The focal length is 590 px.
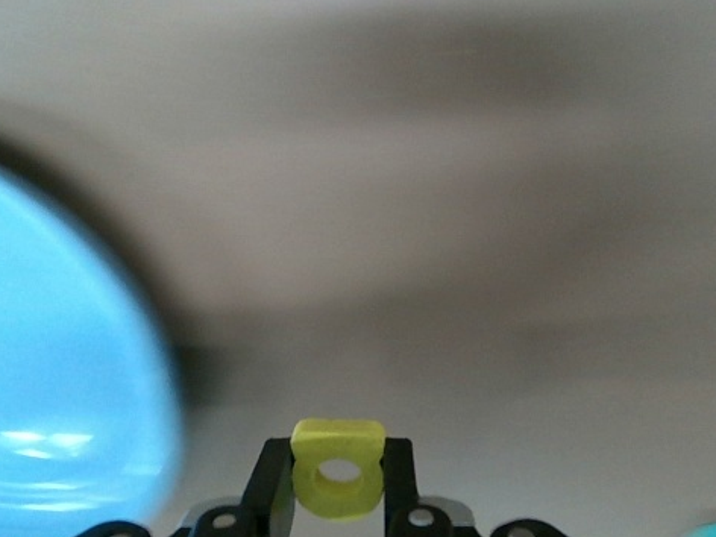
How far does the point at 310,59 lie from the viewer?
17.5cm

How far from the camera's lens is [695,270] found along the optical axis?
185 millimetres

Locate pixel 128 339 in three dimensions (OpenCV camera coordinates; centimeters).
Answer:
(-8.6, 2.6, 22.3)

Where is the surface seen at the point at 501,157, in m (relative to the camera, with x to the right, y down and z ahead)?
(0.044, -0.034, 0.179)

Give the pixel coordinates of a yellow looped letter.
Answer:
[340, 469]

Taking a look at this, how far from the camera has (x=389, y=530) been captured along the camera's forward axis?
4.66 inches

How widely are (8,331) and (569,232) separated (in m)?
0.215

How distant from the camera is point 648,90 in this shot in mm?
163

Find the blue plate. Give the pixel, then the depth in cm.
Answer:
(5,396), 25.2 cm

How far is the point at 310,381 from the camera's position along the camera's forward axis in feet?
0.749

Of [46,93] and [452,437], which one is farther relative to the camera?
[452,437]

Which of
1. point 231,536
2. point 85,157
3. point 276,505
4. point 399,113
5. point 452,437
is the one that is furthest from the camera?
point 452,437

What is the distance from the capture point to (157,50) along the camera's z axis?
18.1cm

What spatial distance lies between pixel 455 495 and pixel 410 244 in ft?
0.375

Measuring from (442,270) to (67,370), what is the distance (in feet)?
0.512

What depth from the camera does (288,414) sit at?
9.34 inches

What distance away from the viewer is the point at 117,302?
208mm

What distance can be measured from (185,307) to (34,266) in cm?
5.7

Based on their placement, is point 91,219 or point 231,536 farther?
point 91,219
